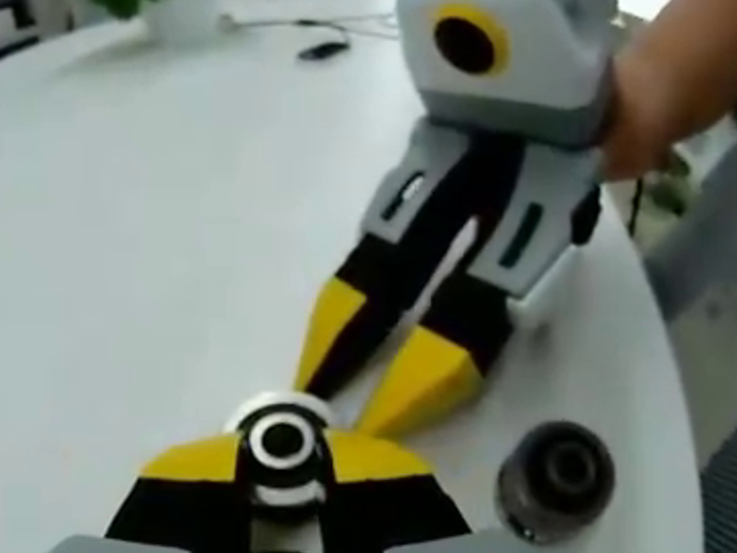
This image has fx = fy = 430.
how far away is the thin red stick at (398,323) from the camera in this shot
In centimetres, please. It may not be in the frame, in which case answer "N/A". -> N/A
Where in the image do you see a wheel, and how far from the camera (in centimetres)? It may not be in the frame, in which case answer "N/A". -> (282,443), 12.6 cm
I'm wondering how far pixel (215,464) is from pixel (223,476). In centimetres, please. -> 0.6 cm.
